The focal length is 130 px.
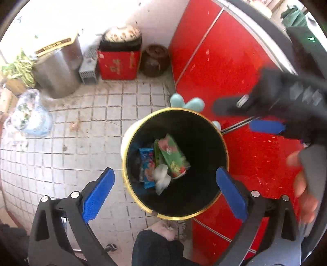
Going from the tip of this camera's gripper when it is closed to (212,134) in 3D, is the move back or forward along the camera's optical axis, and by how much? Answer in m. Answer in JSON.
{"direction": "forward", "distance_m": 0.170}

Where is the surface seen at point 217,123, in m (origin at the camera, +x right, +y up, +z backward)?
(0.159, 0.037, -0.345)

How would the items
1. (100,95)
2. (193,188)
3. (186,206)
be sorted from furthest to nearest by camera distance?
(100,95) > (193,188) > (186,206)

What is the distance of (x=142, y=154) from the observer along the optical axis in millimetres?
420

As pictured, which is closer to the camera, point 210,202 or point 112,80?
point 210,202

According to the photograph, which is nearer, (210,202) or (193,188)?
(210,202)

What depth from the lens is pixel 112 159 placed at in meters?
0.68

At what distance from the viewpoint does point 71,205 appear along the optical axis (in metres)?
0.05

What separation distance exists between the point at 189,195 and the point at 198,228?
0.38 meters

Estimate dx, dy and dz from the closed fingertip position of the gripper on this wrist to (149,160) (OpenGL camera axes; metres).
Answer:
(-0.047, -0.049, -0.284)

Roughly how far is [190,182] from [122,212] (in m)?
0.49

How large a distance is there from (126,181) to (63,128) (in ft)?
2.40

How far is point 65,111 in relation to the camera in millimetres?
654

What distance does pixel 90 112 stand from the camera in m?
0.70

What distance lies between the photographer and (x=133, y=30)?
531mm

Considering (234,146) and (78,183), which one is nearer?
(234,146)

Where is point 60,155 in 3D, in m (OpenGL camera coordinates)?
(-0.651, -0.128, -0.584)

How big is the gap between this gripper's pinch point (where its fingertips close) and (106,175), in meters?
0.06

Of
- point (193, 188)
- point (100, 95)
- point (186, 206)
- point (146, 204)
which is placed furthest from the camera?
point (100, 95)

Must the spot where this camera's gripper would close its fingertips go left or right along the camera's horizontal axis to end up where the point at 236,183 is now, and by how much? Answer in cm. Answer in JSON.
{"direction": "right", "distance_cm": 5.7}

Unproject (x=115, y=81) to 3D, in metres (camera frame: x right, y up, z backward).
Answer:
(-0.348, 0.391, -0.803)

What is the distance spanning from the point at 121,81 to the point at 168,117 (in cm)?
68.3

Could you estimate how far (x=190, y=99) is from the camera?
59.2 cm

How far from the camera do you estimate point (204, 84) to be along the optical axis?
45.9 cm

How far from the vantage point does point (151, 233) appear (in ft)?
1.57

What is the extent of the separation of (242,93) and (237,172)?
224 millimetres

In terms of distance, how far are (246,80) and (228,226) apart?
46.2cm
